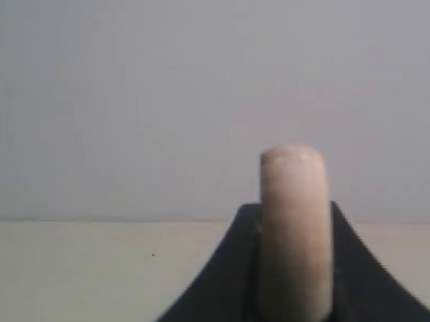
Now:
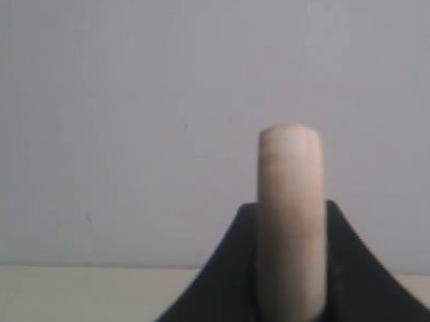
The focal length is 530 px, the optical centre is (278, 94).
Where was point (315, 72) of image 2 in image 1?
[160, 74]
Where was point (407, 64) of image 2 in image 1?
[226, 69]
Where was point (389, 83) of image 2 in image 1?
[214, 83]
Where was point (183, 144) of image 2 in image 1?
[64, 128]
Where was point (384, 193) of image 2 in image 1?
[216, 164]
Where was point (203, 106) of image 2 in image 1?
[78, 98]
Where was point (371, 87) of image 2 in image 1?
[201, 86]
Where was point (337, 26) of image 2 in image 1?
[174, 41]
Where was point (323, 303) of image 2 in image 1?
on the gripper
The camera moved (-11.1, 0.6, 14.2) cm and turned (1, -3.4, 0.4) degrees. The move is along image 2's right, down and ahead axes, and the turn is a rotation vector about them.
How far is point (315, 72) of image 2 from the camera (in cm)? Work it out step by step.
In image 1: (160, 74)
Lens distortion: small
Without the rotation = (160, 74) rotated by (-1, 3.4, -0.4) degrees = (193, 84)
Shift in x = 193 - 315 = -122 px
Pixels from centre = 193 - 278 = -85 px
Depth = (focal length * move right - pixels from centre * move ahead) / shift = (530 * (-11.1) - (-85) * 14.2) / (-122) = (-5883 - (-1207)) / (-122) = -4676 / (-122) = 38.3 cm
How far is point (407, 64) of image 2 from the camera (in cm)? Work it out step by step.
In image 1: (226, 69)
Lens distortion: small
Without the rotation = (226, 69) rotated by (-1, 3.4, -0.4) degrees = (257, 79)
Shift in x = 257 - 407 = -150 px
Pixels from centre = 257 - 278 = -21 px
Depth = (focal length * move right - pixels from centre * move ahead) / shift = (530 * (-11.1) - (-21) * 14.2) / (-150) = (-5883 - (-298.2)) / (-150) = -5584.8 / (-150) = 37.2 cm
